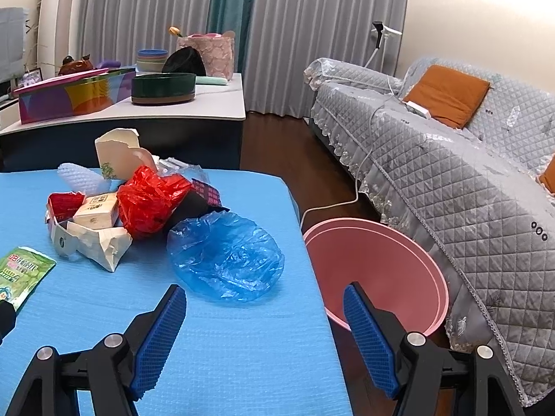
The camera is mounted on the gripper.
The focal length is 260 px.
farther of the blue bag and the grey quilted sofa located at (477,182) ... grey quilted sofa
the blue bag physical width (inches) ... 4.2
3D distance between the pink bin located at (375,272) and the grey quilted sofa (inches) ... 13.1
